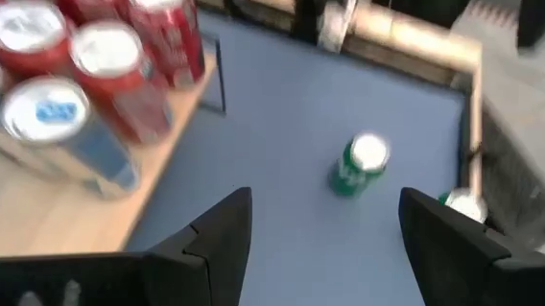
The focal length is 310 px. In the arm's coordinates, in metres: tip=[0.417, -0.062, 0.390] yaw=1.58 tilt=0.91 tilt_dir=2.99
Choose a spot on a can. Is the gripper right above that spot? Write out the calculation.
Can: at (50, 120)
Spot straight below the gripper: (253, 297)
Offset right in the picture ≈ -0.166 m
Offset up in the picture ≈ 0.086 m
Picture right, in the arm's axes = (cos(yaw), sin(yaw)) = (cos(1.58), sin(1.58)) = (-0.009, 1.000)
Picture up, in the arm's axes = (-sin(yaw), cos(yaw)) = (-1.000, -0.009)
Move = offset right × picture right + offset up × picture up = -0.166 × (-0.009, 1.000) + 0.086 × (-1.000, -0.009) = (-0.085, -0.167) m
Goal = tip + move = (0.417, -0.062) + (-0.085, -0.167) = (0.332, -0.229) m
Length of the move = √((-0.085)² + (-0.167)²) = 0.187 m
Lined up (within 0.02 m)? 0.187 ≥ 0.02, so no
